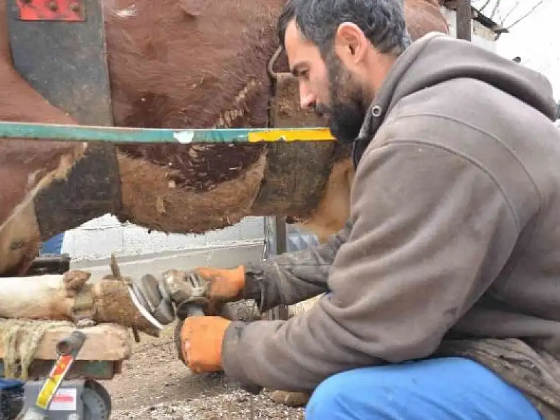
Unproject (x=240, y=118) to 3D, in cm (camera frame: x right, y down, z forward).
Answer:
(-15, -34, 258)

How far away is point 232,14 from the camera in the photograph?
2539 millimetres

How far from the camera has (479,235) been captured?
1.25m

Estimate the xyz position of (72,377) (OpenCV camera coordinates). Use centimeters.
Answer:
(-53, 43, 176)

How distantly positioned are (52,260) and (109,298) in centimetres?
98

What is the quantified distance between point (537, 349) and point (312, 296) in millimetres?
997

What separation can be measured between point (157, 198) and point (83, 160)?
1.08 ft

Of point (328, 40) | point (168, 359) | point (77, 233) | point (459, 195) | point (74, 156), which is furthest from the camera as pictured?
point (77, 233)

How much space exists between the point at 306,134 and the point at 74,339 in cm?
102

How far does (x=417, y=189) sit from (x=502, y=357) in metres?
0.40

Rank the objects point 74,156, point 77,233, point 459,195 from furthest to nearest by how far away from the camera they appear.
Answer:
point 77,233 → point 74,156 → point 459,195

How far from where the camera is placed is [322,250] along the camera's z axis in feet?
7.57

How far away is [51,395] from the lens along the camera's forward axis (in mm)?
1651

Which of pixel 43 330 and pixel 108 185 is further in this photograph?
pixel 108 185

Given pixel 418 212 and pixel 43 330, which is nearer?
pixel 418 212

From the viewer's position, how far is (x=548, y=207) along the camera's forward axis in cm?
131

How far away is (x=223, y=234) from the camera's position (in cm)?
665

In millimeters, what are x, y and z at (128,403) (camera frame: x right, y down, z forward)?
(-823, 1054, 3745)

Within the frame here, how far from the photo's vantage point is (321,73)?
5.44ft

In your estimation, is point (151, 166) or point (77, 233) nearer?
point (151, 166)

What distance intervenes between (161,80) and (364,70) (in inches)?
40.4

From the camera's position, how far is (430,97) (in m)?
1.37

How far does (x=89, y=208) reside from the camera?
2.55 m
